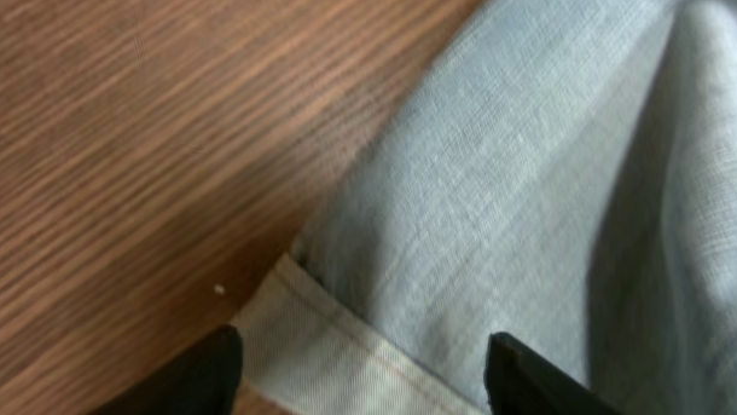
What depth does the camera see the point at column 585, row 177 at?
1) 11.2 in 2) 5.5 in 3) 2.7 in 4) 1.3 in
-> 2
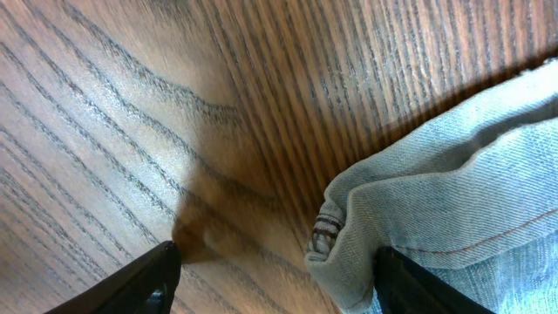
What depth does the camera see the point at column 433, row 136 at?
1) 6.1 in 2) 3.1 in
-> 2
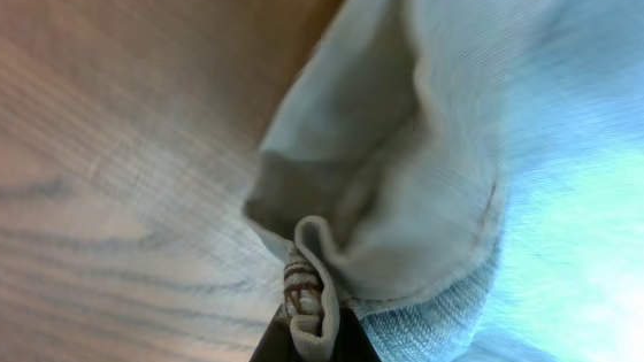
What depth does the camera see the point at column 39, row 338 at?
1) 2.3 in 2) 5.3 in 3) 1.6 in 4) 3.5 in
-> 2
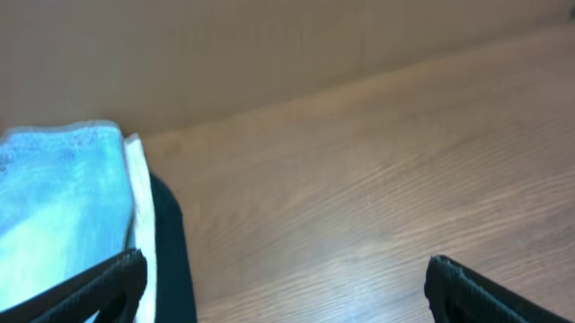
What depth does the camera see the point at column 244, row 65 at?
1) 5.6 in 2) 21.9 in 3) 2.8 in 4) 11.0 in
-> 2
